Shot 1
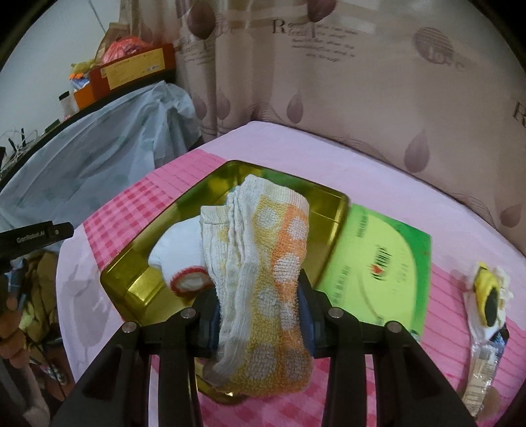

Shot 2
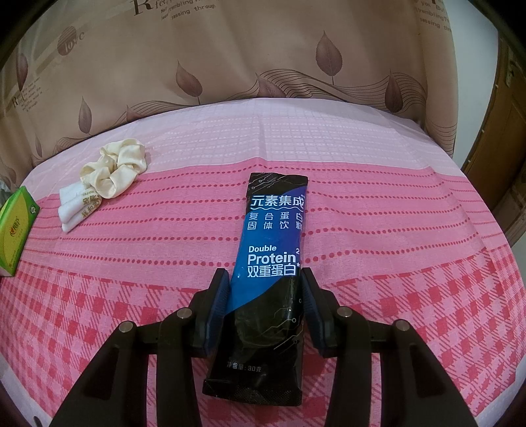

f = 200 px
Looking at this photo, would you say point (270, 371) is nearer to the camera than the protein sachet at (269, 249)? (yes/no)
Yes.

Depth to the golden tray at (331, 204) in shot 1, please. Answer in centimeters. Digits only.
23.0

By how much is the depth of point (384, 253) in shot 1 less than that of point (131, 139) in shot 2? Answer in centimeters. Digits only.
6.1

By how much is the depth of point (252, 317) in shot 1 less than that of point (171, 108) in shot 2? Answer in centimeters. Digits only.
24.0

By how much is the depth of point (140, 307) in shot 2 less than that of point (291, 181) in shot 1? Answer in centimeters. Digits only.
14.1

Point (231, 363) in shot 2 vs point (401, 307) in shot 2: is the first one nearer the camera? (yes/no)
Yes.

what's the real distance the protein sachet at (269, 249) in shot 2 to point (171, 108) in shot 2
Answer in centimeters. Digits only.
36.1

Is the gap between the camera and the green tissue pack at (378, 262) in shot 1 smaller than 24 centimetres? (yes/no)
Yes.

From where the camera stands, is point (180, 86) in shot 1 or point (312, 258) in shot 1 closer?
point (312, 258) in shot 1

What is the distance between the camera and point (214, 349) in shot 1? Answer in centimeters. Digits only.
6.7

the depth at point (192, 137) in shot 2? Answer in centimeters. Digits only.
24.2

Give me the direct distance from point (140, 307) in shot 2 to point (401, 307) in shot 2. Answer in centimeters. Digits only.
17.3

